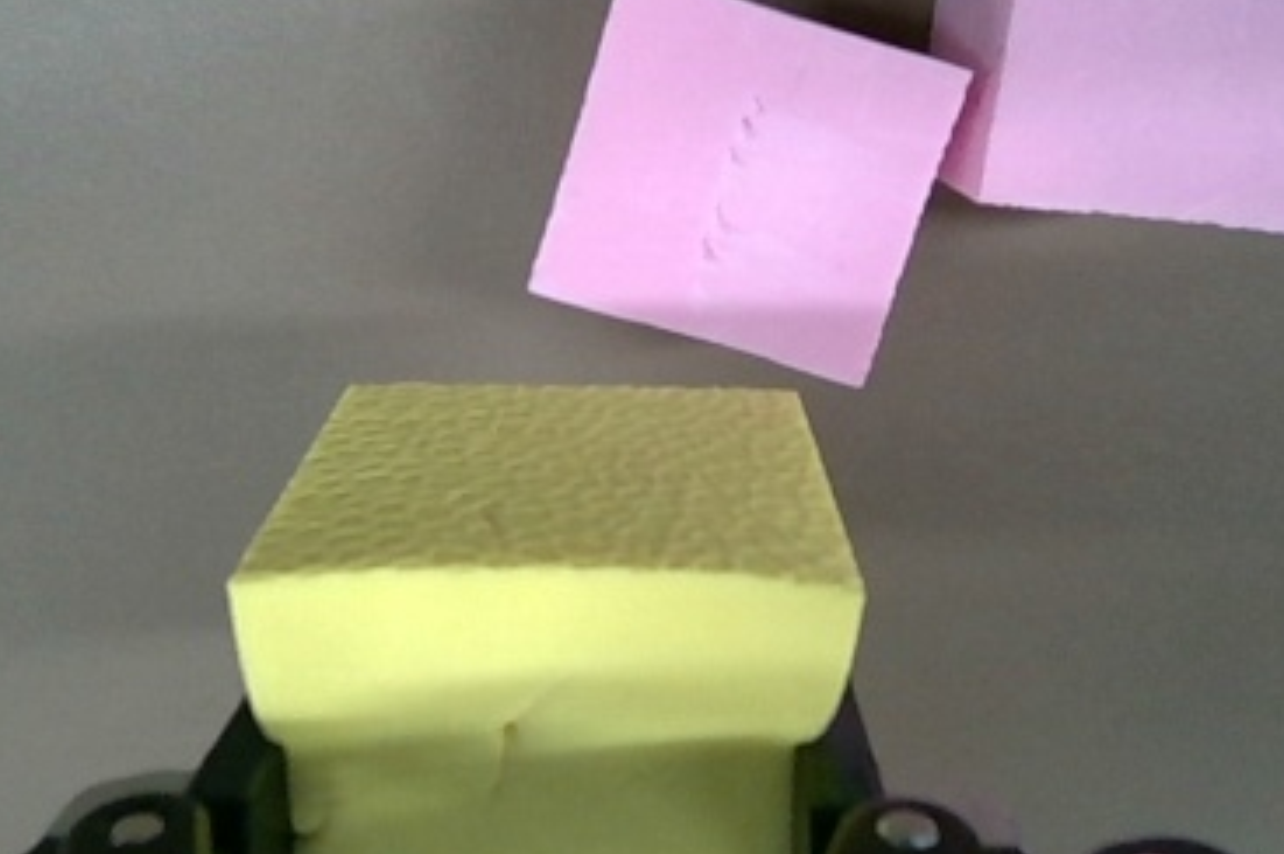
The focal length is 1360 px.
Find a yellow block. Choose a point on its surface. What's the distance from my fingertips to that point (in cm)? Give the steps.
Where the fingertips would meet: pixel (555, 759), depth ≈ 16.4 cm
Yellow block: pixel (547, 617), depth ≈ 12.9 cm
Forward = object depth - fingertip depth = 12.9 - 16.4 = -3.5 cm
Right of the fingertips ≈ 0.1 cm
Down from the fingertips ≈ -2.7 cm
Distance = √(forward² + right² + down²) = √((-3.5)² + 0.1² + (-2.7)²) = 4.4 cm
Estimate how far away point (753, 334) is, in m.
0.242
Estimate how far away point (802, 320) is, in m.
0.242
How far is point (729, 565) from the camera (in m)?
0.131
